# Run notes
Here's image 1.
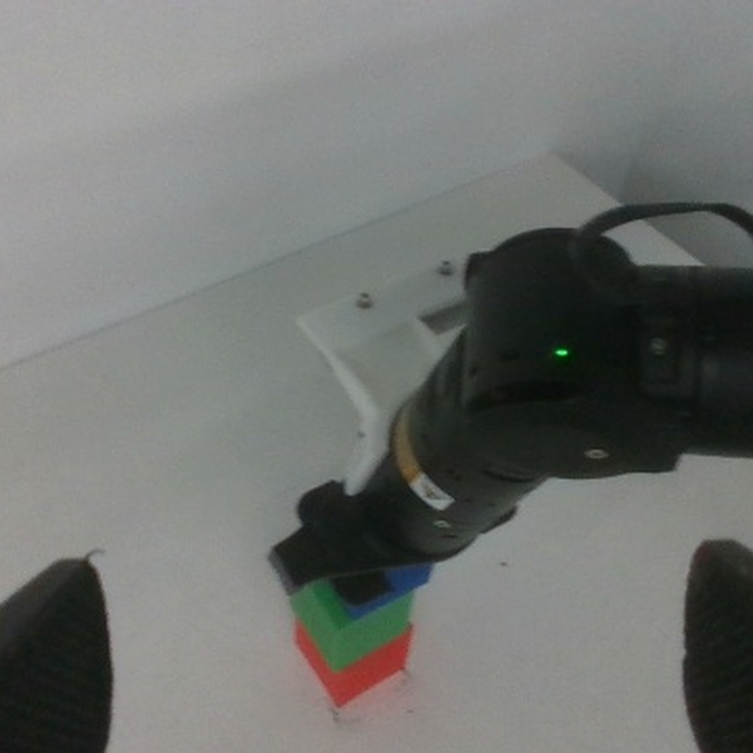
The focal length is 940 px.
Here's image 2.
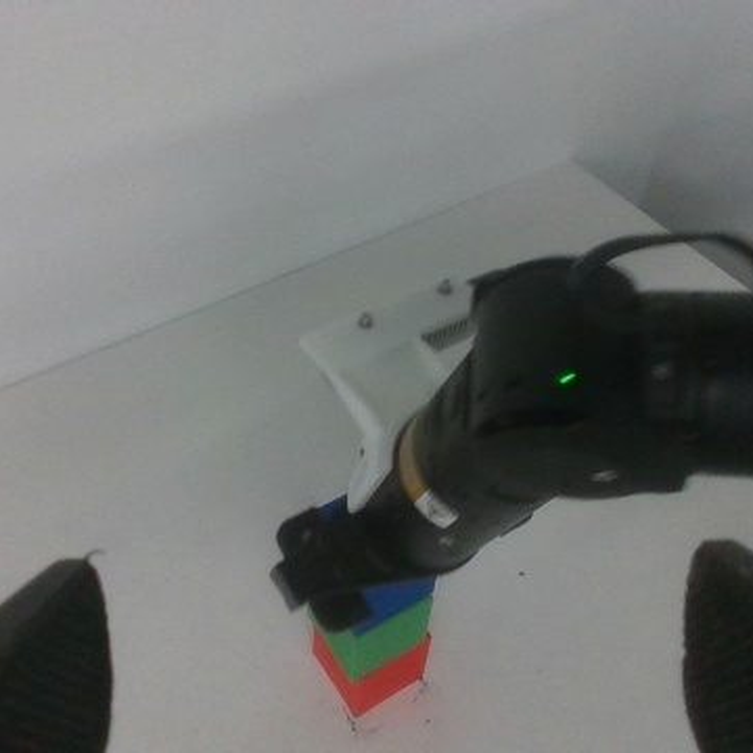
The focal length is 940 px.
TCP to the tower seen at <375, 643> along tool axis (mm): 315
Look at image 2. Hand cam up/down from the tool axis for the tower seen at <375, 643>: down
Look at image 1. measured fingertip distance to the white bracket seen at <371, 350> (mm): 283
